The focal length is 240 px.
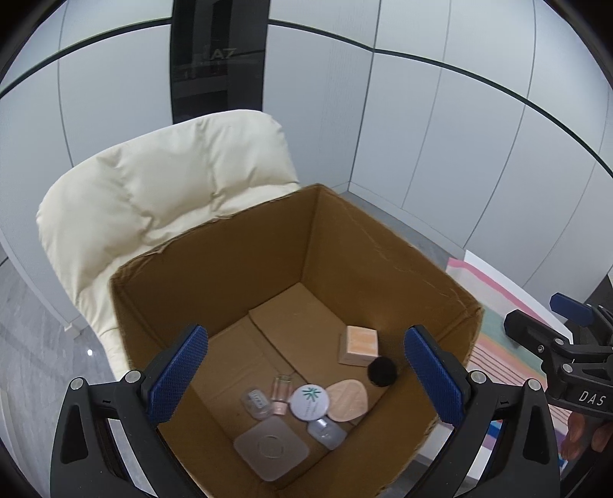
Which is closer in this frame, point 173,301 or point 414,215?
point 173,301

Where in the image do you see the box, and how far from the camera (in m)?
(215, 268), 0.275 m

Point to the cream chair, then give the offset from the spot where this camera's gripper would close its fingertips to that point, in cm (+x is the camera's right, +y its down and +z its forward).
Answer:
(153, 199), offset (-25.2, -13.5, 19.6)

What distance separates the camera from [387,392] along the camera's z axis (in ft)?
1.035

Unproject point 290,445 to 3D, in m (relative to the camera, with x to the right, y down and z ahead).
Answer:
(-0.017, 0.244, 0.238)

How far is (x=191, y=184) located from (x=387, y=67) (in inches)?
51.33

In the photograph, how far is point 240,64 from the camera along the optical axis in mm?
605

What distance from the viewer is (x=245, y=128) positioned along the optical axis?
39.8cm

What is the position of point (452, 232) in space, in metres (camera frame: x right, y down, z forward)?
(0.873, -0.162, 1.182)

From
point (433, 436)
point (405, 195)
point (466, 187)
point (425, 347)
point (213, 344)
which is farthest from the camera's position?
point (405, 195)

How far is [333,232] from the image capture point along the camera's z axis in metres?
0.343

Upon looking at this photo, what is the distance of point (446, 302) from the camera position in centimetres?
24.1

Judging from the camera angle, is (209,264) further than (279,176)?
No

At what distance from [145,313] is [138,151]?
10.43 inches

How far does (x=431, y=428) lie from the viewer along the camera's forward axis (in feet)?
0.390

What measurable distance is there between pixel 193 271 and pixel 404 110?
1.347 meters

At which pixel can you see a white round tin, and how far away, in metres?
(309, 398), 0.289 metres

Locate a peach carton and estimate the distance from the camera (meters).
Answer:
[359,345], 0.339 meters

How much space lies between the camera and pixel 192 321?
11.70 inches

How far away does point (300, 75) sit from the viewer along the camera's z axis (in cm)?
79.9

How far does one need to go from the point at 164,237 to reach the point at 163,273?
184 mm
